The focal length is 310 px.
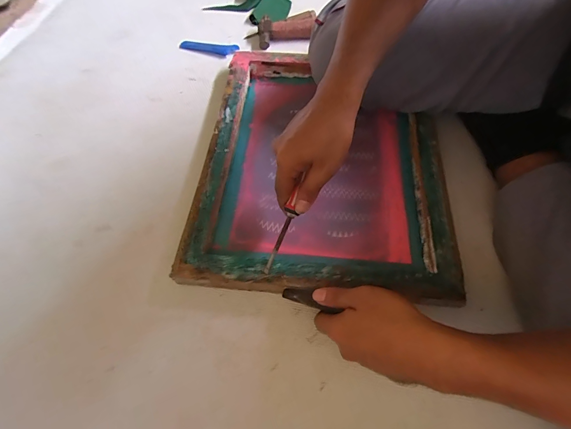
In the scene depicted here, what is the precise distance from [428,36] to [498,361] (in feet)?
1.24

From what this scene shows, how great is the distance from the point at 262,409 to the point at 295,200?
24.1 centimetres

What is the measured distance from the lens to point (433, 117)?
1.633 ft

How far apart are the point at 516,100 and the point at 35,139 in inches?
30.27

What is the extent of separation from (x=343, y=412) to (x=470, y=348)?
0.17 metres

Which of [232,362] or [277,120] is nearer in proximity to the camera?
[232,362]

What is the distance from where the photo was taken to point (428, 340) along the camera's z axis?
26.3 cm

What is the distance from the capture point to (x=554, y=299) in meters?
0.32

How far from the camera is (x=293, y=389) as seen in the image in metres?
0.36

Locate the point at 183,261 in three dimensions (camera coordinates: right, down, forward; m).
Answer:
(-0.130, 0.059, 0.393)

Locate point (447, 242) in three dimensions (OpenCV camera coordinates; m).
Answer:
(0.209, 0.037, 0.403)

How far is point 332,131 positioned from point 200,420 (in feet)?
1.15

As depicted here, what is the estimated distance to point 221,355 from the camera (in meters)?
0.38

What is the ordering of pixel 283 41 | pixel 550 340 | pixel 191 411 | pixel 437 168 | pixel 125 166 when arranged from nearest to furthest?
pixel 550 340 → pixel 191 411 → pixel 437 168 → pixel 125 166 → pixel 283 41

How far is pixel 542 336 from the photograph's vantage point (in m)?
0.25

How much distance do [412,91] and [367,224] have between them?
0.20 metres

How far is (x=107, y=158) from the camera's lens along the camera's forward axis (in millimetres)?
535

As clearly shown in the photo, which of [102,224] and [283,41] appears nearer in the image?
[102,224]

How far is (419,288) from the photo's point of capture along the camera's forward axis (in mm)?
378

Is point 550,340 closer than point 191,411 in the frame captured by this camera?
Yes

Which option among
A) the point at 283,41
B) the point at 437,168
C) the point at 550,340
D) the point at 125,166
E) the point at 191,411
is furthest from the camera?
the point at 283,41

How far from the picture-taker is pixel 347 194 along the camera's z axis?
48.2 centimetres

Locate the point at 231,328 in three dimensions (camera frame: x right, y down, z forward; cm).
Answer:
(-6.9, 14.4, 39.2)
